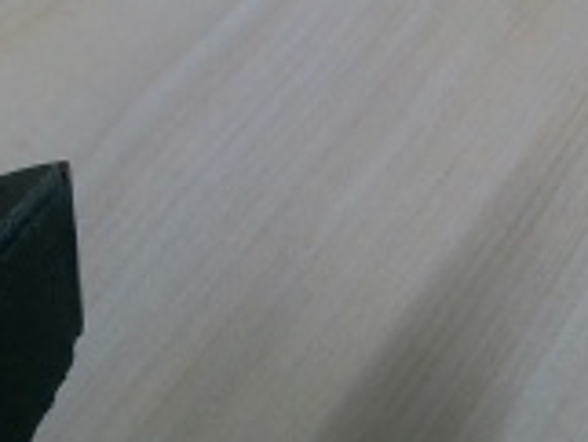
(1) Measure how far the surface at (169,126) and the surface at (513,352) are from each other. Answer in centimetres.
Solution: 7.6cm
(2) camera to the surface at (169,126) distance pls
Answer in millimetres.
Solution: 153mm
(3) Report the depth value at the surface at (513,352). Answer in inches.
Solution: 5.5in
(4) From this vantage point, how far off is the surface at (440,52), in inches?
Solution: 6.3in
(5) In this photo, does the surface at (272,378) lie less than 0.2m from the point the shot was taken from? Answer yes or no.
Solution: yes
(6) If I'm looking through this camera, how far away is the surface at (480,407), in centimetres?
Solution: 13.7cm
